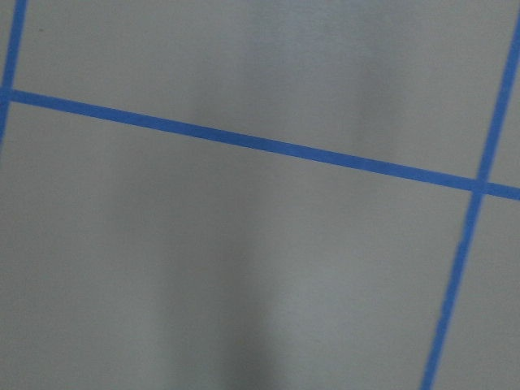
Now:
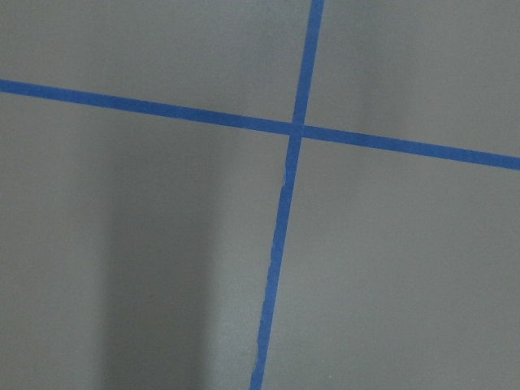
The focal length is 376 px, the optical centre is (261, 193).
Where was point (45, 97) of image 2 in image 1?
[230, 143]
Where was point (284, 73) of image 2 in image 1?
[470, 129]
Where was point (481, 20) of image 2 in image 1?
out of view
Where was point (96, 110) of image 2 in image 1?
[280, 157]
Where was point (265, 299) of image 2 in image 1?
[434, 352]
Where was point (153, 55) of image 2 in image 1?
[341, 107]
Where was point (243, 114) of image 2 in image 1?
[426, 168]
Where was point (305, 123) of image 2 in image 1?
[488, 181]
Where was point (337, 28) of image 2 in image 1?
out of view
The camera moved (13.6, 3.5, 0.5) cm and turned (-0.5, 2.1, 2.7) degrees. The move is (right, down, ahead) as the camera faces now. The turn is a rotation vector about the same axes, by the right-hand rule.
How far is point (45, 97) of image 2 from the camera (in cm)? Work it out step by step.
In image 1: (230, 143)
Lens distortion: small
With the camera's turn undone = (230, 143) rotated by (0.5, -2.1, -2.7) degrees = (214, 141)
Shift in x = 214 - 45 = 169 px
Pixels from centre = 214 - 261 = -47 px
Depth = (focal length × move right - pixels from centre × move ahead) / shift = (376 × 13.6 - (-47) × 0.5) / 169 = (5113.6 - (-23.5)) / 169 = 5137.1 / 169 = 30.4 cm
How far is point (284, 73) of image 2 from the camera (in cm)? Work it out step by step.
In image 1: (470, 129)
Lens distortion: small
With the camera's turn undone = (470, 129) rotated by (0.5, -2.1, -2.7) degrees = (449, 118)
Shift in x = 449 - 284 = 165 px
Pixels from centre = 449 - 261 = 188 px
Depth = (focal length × move right - pixels from centre × move ahead) / shift = (376 × 13.6 - 188 × 0.5) / 165 = (5113.6 - 94) / 165 = 5019.6 / 165 = 30.4 cm
